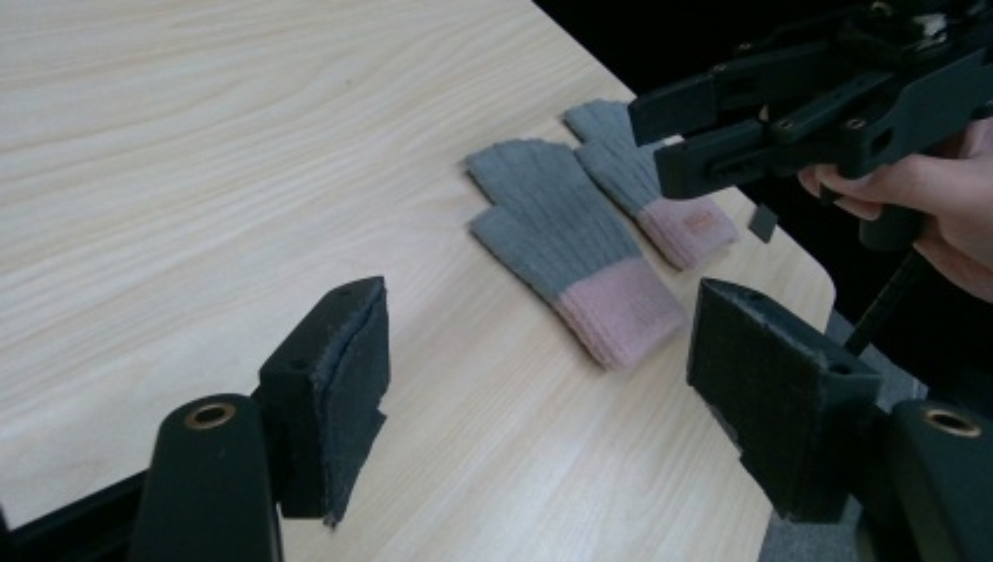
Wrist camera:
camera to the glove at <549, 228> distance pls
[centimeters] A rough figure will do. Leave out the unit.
30

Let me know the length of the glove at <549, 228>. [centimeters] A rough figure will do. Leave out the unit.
15

